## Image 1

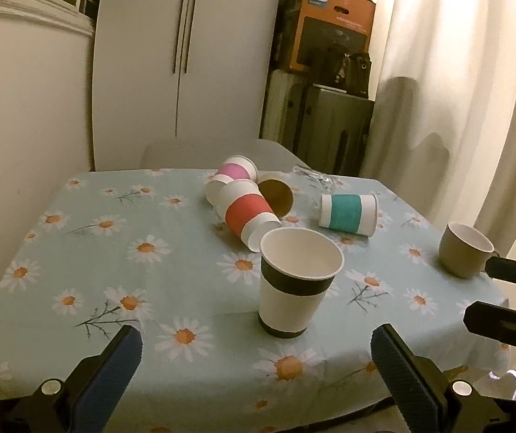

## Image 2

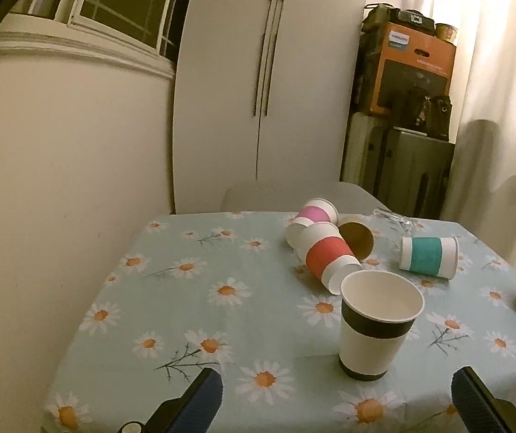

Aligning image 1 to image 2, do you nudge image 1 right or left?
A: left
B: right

B

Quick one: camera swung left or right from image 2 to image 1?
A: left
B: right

B

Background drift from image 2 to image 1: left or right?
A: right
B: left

B

